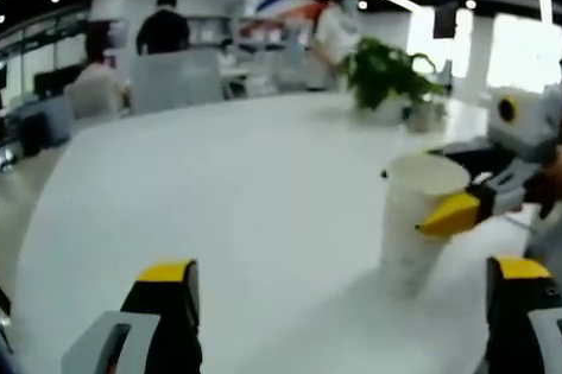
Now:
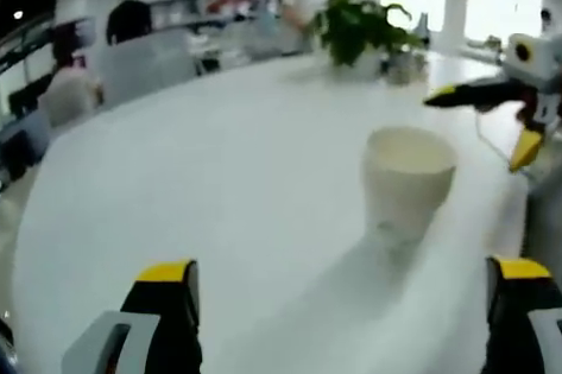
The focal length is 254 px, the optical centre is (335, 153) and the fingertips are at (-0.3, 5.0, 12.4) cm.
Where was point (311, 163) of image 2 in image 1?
[330, 201]
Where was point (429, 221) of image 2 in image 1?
[438, 254]
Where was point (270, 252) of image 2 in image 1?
[284, 274]
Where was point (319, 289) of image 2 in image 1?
[326, 310]
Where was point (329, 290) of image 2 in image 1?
[336, 312]
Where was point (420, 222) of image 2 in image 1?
[428, 252]
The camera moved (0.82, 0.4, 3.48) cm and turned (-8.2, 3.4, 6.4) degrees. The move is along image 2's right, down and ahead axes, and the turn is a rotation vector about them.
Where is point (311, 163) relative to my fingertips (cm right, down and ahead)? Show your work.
In image 1: (330, 201)
Lens distortion: small
With the camera's turn undone = (330, 201) rotated by (8.2, -3.4, -6.4) degrees = (318, 165)
Parallax in x = 318 - 311 = 7 px, too small to triangulate
Depth ~ 37.8 cm
Right of the camera = (x - centre x) * depth / focal length = (311 - 335) * 37.8 / 254 = -3.6 cm
Down from the camera = (y - centre y) * depth / focal length = (163 - 153) * 37.8 / 254 = 1.5 cm
Offset = (right, down, depth) - fingertips = (-3.6, 1.5, 37.8) - (-0.3, 5.0, 12.4) = (-3.3, -3.5, 25.4) cm
Is that point where the fingertips would close? no
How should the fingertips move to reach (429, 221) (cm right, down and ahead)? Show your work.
In image 1: (438, 254)
Lens distortion: too large to triangulate
Depth ~ 19.7 cm
Right of the camera ~ 7.9 cm
Down from the camera ~ 5.7 cm
Offset = (right, down, depth) - fingertips = (7.9, 5.7, 19.7) - (-0.3, 5.0, 12.4) = (8.2, 0.7, 7.3) cm
Is that point where the fingertips would close? no
